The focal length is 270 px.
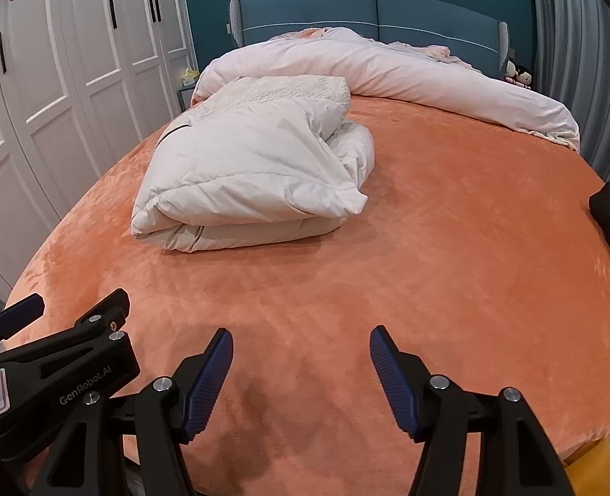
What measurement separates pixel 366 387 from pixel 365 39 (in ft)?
5.176

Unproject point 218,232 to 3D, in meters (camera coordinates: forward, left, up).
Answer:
(0.313, 0.105, 0.020)

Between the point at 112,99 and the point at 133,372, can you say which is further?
the point at 112,99

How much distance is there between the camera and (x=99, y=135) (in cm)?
98.2

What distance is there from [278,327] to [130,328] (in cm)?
17.8

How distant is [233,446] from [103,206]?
0.523 m

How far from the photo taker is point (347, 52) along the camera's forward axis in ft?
2.509

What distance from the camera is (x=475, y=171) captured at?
0.465 meters

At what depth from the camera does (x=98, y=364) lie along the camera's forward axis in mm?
79

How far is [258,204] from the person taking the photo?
258 millimetres

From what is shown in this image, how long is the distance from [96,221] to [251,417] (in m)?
0.466

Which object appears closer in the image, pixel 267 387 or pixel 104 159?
pixel 267 387

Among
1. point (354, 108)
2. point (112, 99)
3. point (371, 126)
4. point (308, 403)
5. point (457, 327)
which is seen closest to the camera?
point (308, 403)

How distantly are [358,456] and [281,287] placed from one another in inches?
7.54

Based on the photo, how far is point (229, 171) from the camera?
0.257m

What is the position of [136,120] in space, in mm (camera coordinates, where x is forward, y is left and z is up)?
(1238, 1010, 791)

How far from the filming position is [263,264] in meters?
0.315

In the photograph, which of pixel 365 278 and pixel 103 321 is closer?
pixel 103 321

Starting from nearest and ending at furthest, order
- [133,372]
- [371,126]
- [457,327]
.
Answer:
[133,372], [457,327], [371,126]

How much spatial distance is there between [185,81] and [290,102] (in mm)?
1898

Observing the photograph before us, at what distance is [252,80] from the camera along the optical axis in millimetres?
408

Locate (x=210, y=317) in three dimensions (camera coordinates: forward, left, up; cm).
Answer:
(26.5, 10.1, -7.3)

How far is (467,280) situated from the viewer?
283 mm
